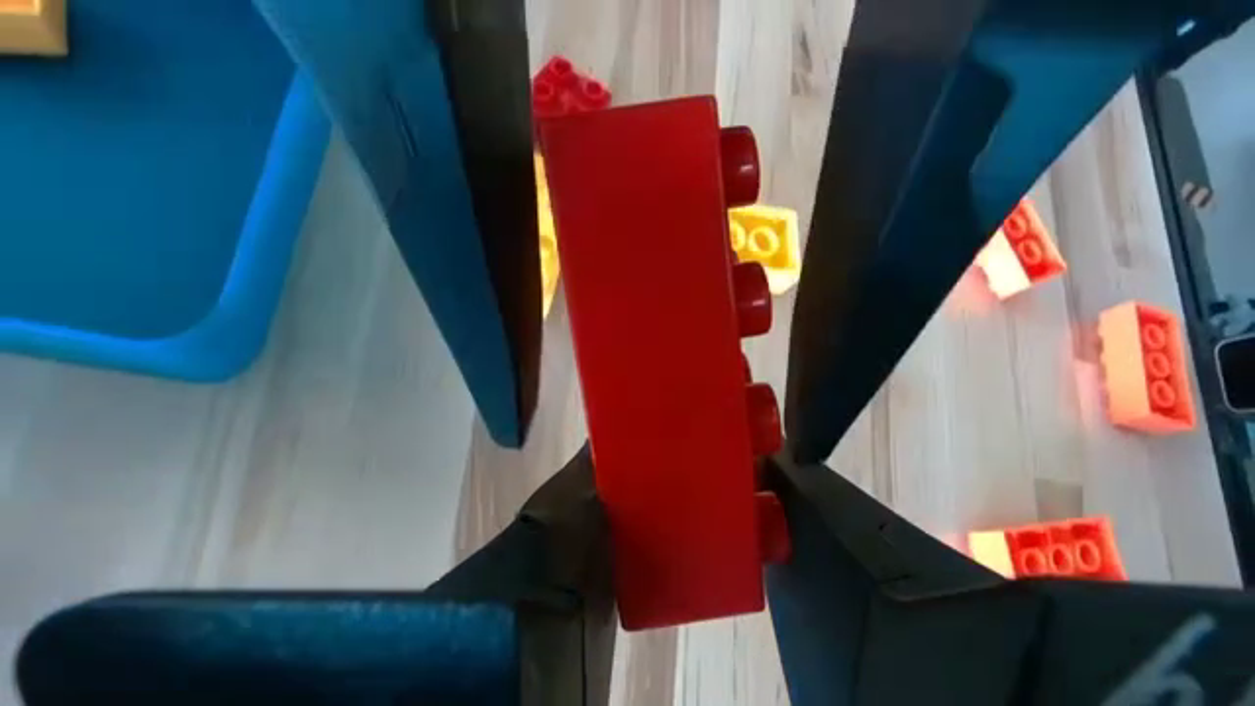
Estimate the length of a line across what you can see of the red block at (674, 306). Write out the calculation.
Actual span ≈ 6.7 cm
Opposite edges: (641, 107), (725, 614)
Span in pixels = √((725 − 641)² + (614 − 107)²) = 514 px
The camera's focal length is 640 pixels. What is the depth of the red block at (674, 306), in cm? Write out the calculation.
Distance from the camera = focal length × actual span ÷ span in pixels = 640 × 6.7 ÷ 514 = 8.3 cm
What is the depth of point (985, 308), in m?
0.333
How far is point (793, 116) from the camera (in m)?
0.331
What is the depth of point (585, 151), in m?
0.076
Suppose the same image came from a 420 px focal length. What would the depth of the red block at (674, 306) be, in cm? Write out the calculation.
Distance from the camera = focal length × actual span ÷ span in pixels = 420 × 6.7 ÷ 514 = 5.5 cm
